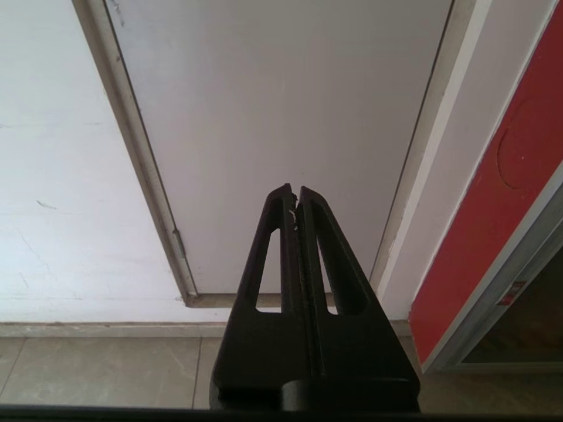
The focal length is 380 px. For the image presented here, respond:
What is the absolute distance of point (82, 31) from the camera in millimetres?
548

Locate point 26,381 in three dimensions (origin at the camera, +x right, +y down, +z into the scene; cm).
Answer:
(-79.4, 53.1, 114.1)

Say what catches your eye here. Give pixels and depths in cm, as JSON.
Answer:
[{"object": "plain white panel door", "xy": [272, 116], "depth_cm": 69.3}]

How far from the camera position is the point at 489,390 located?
3.704 ft

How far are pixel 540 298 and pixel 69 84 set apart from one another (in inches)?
36.67

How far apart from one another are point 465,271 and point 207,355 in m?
0.80

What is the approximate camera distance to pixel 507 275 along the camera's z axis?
0.69 m

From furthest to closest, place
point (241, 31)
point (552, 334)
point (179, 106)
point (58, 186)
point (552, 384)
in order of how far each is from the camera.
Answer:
point (552, 384) → point (552, 334) → point (58, 186) → point (179, 106) → point (241, 31)

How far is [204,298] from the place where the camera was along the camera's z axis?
44.38 inches

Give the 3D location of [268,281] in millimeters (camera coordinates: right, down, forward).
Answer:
(-37, 196, 1070)

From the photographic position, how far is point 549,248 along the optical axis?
0.63 metres

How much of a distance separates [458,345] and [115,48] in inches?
36.56

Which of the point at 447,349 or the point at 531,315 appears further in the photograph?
the point at 447,349

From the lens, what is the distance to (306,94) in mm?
664

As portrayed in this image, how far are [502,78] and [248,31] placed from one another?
1.323ft

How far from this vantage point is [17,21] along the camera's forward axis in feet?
1.76

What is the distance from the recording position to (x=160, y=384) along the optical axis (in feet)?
3.74

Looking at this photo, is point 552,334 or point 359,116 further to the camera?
point 552,334
